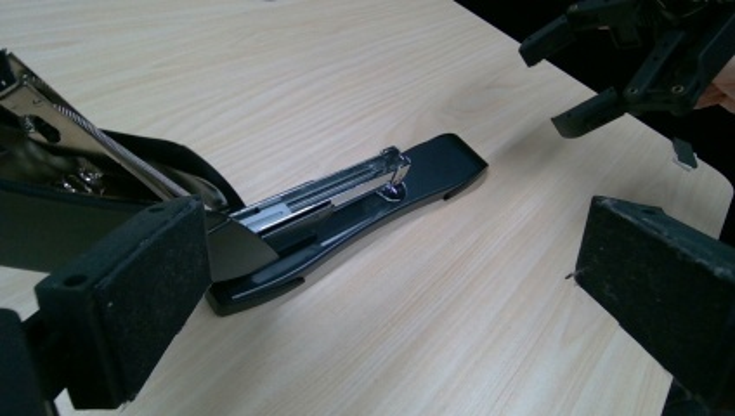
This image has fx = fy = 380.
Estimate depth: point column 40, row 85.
around 0.093 meters
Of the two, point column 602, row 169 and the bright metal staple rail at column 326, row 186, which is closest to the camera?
the bright metal staple rail at column 326, row 186
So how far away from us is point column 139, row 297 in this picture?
around 0.065 meters
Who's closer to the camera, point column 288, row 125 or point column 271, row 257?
point column 271, row 257
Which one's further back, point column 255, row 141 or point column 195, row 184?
point column 255, row 141
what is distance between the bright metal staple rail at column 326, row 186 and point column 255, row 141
around 0.096 meters
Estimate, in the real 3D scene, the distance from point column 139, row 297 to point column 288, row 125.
around 0.254 meters
